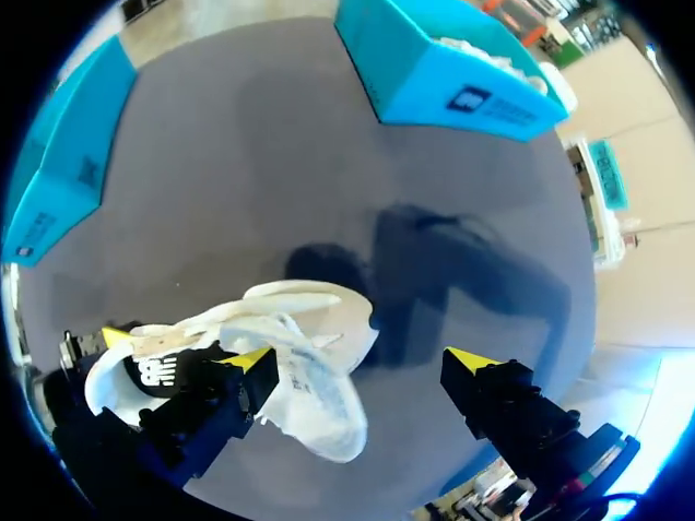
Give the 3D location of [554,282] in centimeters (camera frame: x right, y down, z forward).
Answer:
(41.3, 4.0, 32.0)

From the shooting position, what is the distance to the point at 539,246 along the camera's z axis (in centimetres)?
31.2

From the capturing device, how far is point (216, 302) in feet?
0.670

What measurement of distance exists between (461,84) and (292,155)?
0.698 ft

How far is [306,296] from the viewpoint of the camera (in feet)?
0.552

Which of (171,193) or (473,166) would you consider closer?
(171,193)

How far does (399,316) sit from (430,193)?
15.3 cm

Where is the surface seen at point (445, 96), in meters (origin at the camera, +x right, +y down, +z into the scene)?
(0.113, -0.199, 0.206)

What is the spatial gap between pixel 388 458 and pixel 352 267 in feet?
0.874

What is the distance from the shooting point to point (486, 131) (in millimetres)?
300

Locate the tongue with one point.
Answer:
(313, 393)

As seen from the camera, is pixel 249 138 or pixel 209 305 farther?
pixel 249 138

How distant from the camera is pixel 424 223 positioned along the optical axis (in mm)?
258

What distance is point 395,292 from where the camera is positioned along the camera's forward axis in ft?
0.800

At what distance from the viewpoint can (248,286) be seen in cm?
21.3

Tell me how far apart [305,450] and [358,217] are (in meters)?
0.284

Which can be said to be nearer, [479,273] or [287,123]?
[287,123]

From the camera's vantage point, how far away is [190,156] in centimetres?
20.5
